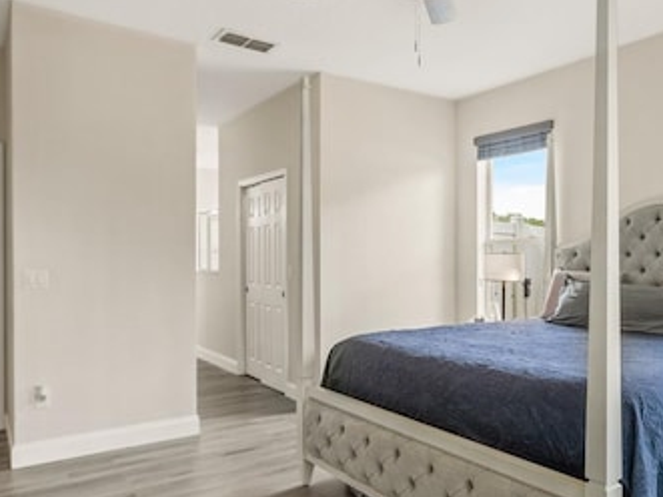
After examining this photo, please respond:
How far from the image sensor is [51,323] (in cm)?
396

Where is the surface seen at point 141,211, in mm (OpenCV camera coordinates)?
(-1208, -241, 4239)

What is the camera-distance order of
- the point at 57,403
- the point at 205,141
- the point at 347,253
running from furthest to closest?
the point at 205,141
the point at 347,253
the point at 57,403

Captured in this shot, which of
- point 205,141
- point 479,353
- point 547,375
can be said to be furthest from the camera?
point 205,141

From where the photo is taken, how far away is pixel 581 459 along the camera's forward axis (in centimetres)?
170

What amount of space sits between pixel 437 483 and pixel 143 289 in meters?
2.68

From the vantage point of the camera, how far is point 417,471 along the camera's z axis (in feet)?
7.58

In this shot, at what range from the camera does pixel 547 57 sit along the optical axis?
167 inches

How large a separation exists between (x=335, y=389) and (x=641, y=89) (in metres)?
2.88

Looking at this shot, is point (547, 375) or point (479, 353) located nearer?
point (547, 375)

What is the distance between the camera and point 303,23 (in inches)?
152

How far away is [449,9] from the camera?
2.75 m

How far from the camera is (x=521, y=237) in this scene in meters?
4.91

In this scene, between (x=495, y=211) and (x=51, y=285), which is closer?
(x=51, y=285)

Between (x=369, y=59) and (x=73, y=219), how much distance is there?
228 centimetres

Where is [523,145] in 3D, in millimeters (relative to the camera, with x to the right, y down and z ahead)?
(1623, -870, 4773)

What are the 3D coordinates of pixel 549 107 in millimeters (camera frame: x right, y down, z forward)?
(1769, -1146, 4557)

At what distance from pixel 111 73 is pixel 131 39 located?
28 cm

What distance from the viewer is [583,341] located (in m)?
2.75

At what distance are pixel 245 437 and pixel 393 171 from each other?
2497mm

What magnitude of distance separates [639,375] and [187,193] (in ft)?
10.9

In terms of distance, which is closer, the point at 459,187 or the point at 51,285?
the point at 51,285

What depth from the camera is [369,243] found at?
509 centimetres
